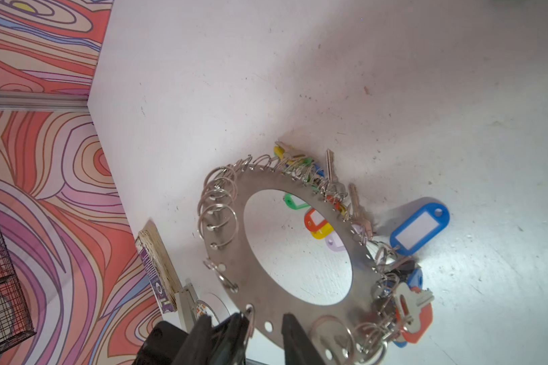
Work out how far the gripper fingertips are from the blue tag at 426,223. (Unit: centimetres) Roughly is fine.
Answer: About 18cm
